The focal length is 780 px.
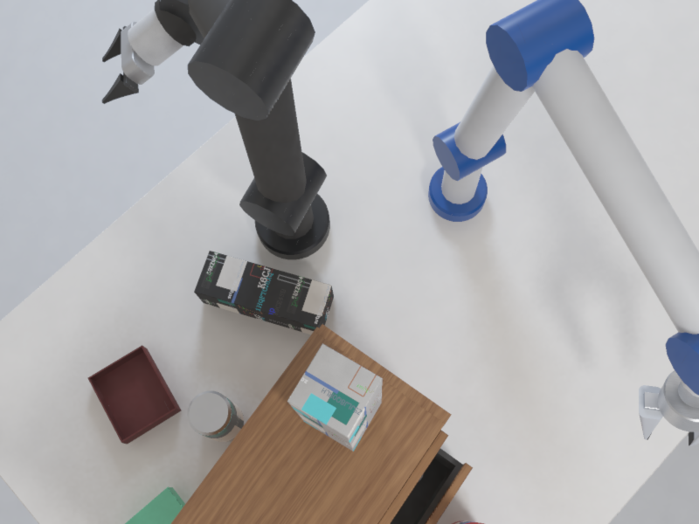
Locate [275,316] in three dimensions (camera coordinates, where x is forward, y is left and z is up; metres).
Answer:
(1.257, 0.118, -0.088)

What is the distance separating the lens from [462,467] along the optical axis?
3.634 feet

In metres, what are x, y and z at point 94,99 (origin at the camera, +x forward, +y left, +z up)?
(2.431, 0.790, 0.505)

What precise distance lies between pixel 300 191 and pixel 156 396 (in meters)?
0.42

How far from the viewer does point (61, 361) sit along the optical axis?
1.31 m

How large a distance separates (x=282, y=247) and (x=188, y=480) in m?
0.41

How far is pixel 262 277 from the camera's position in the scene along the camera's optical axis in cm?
127.0

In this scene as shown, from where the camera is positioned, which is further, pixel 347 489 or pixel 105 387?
pixel 105 387

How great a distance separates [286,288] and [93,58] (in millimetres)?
1563

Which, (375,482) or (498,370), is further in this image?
(498,370)

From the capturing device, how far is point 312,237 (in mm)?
1329

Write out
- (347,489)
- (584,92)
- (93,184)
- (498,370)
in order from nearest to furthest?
1. (584,92)
2. (347,489)
3. (498,370)
4. (93,184)

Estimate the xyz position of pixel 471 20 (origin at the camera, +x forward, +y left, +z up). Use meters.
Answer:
(1.487, -0.231, 0.458)

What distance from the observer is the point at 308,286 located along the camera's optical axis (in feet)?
4.14

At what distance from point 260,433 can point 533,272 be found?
58.8cm

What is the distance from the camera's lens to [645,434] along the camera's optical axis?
41.01 inches

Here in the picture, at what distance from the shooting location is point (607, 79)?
1.44 m

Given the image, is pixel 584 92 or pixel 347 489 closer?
pixel 584 92

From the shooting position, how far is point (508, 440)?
4.103 feet

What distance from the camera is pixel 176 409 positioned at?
4.126ft

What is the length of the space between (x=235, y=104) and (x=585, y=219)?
0.74 m

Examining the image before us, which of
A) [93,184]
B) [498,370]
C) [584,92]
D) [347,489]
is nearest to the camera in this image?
[584,92]

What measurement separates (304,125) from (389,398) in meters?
0.63
